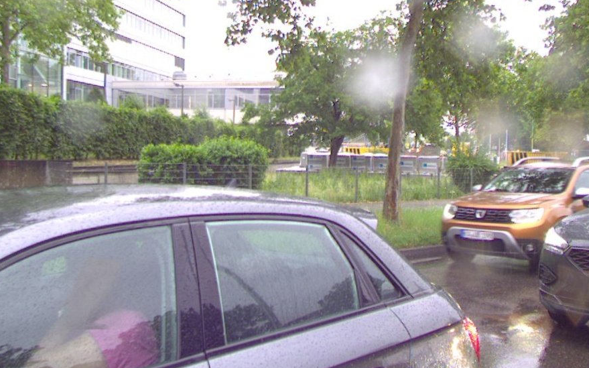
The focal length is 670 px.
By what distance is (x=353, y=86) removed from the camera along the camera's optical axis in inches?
1305

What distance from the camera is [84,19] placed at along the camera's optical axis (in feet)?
93.0

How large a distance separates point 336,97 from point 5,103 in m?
19.4

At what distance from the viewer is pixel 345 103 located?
32125mm

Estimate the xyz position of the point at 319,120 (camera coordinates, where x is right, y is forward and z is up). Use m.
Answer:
(1.33, 36.67, 3.37)

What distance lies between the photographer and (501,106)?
5310cm

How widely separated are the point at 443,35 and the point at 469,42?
2427 mm

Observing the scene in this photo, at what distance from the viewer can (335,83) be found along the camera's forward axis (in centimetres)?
3844

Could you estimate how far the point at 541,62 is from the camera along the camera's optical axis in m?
26.8

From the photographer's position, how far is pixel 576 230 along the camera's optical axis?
233 inches

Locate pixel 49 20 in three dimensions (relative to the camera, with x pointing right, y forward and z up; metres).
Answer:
(-10.18, 27.03, 6.53)

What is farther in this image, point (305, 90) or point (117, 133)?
point (305, 90)

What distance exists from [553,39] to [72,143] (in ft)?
56.6

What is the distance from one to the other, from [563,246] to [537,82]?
22.4 meters

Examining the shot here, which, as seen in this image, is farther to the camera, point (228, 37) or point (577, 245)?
point (228, 37)

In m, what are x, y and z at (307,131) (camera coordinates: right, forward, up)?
(0.65, 35.46, 2.73)

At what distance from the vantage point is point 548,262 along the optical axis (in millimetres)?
6112

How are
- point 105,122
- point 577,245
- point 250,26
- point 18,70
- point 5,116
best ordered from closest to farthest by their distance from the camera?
1. point 577,245
2. point 250,26
3. point 5,116
4. point 105,122
5. point 18,70

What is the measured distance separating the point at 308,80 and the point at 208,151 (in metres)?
13.1

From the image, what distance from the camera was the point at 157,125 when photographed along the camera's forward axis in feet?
88.6

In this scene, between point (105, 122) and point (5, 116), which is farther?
point (105, 122)

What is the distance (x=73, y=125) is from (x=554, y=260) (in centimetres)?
1761

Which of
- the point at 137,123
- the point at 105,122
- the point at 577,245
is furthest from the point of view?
the point at 137,123
